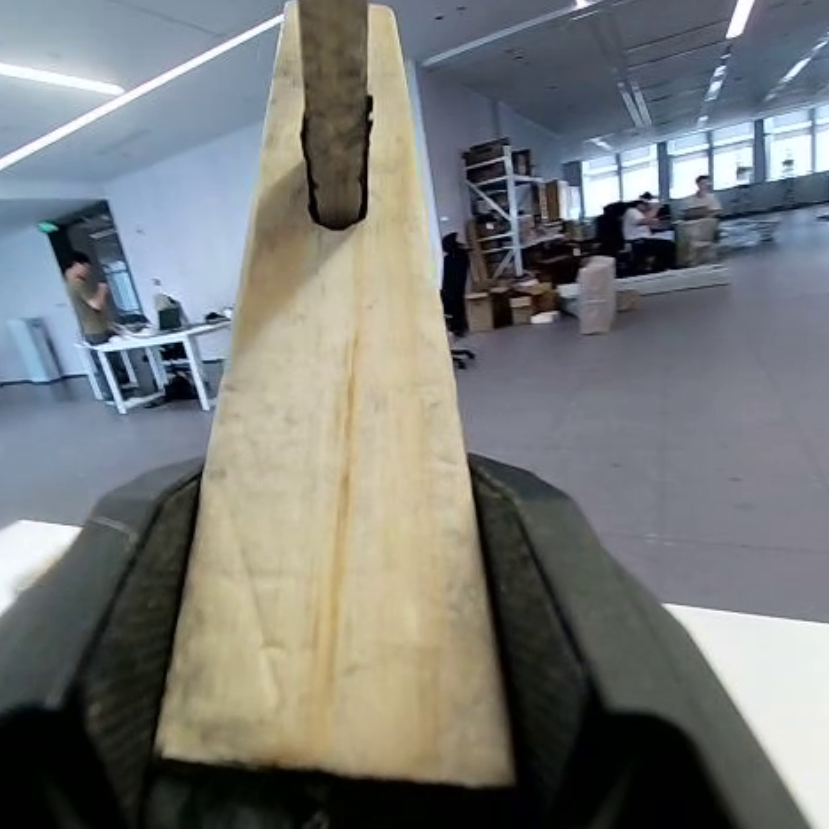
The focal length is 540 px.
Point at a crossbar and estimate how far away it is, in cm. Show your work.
Location: (334, 100)
Edges: (303, 104), (369, 102)
Size in the image = √((369 - 303)² + (104 - 102)²) = 66 px
Real size ≈ 1.1 cm
Distance = focal length · real size / size in the image = 540 · 1.1 / 66 = 9.0 cm
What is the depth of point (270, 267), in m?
0.100
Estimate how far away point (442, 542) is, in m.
0.075
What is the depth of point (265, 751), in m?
0.064
